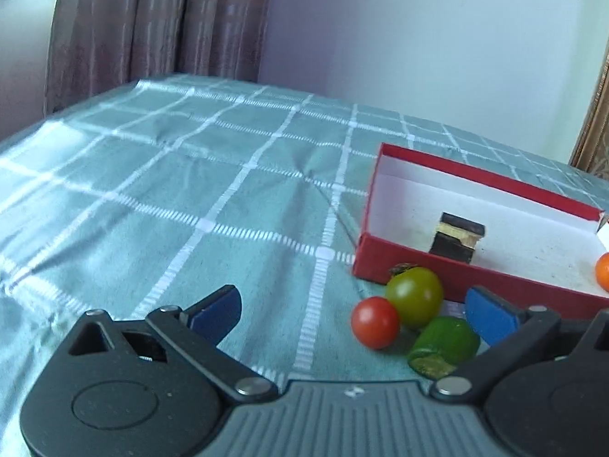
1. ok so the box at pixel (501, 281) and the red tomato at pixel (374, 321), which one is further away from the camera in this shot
The box.
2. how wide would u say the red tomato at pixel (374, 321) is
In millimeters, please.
~26mm.
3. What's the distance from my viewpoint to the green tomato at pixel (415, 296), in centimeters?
~18.1cm.
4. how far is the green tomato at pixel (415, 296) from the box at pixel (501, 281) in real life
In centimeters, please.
~6.6cm.
